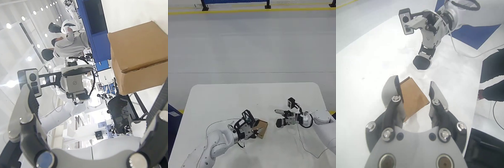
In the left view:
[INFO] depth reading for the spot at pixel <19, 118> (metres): 0.090
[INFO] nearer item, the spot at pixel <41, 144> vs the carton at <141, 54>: spot at pixel <41, 144>
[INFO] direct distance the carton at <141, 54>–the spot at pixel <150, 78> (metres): 0.041
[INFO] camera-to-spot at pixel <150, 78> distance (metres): 0.181
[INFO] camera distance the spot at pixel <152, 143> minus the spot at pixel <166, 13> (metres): -0.098
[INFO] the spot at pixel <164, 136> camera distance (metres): 0.063
